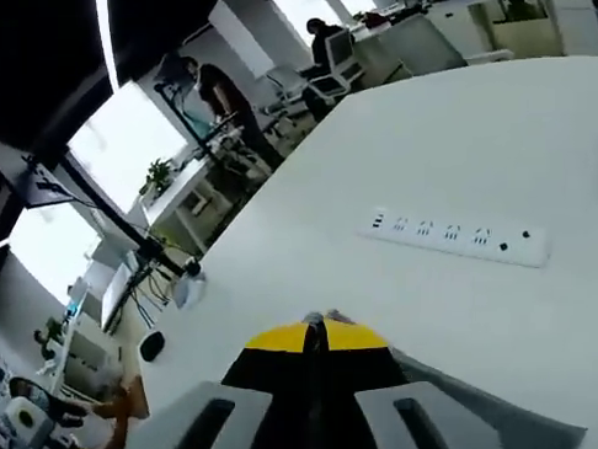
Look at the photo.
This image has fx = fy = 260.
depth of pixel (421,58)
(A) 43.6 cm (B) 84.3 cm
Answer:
(B)
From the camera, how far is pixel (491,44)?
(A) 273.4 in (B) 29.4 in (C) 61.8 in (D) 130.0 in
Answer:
(C)
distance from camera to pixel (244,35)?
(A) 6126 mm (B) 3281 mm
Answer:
(B)
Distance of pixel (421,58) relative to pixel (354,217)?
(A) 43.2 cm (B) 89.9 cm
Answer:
(B)
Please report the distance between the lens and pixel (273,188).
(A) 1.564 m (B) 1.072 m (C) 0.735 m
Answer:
(C)
